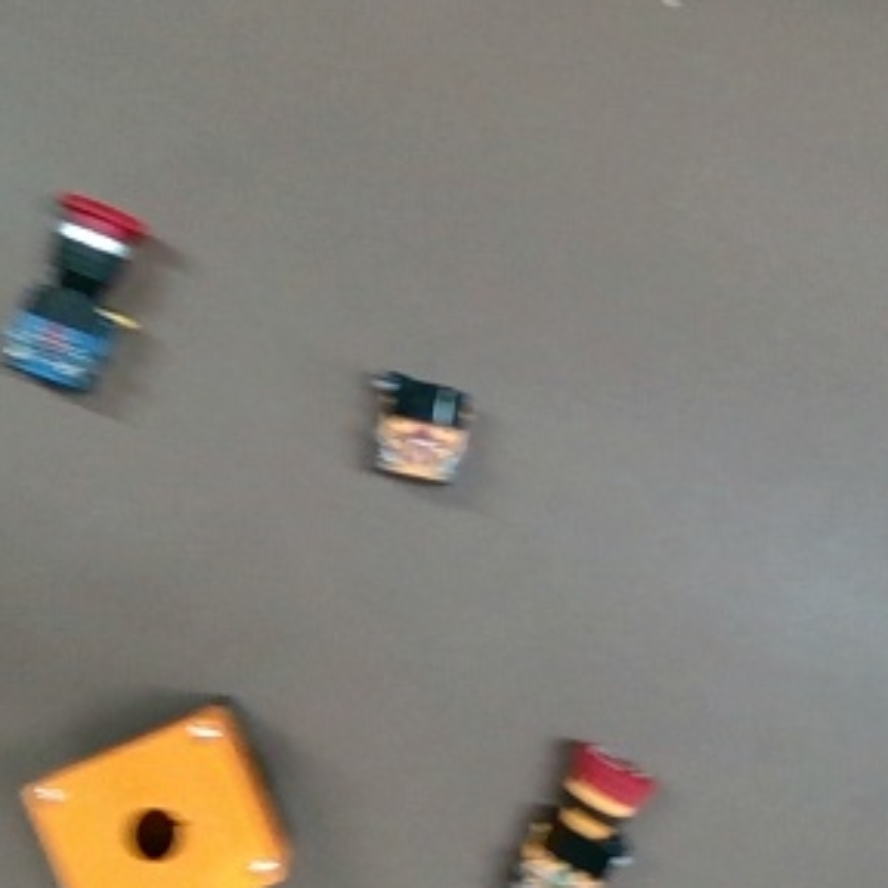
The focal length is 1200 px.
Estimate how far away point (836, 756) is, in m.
0.55
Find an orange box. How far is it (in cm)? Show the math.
Pixel: (162, 830)
Opposite edges: (58, 876), (264, 785)
Size in the image = √((264 - 58)² + (876 - 785)²) = 225 px
True size ≈ 8.6 cm
Distance from the camera = focal length × true size / size in the image = 1200 × 8.6 / 225 = 45.9 cm
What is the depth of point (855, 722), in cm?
55.4
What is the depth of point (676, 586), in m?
0.55
